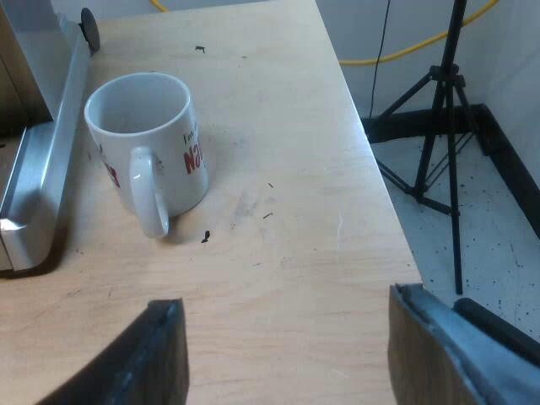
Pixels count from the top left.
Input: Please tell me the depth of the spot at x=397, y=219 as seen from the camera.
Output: 44 cm
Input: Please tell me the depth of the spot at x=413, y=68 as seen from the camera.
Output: 141 cm
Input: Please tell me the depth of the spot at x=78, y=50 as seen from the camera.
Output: 56 cm
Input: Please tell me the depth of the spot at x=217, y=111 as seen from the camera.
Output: 55 cm
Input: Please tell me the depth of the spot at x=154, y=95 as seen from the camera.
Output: 44 cm
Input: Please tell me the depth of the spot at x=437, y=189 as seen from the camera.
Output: 144 cm
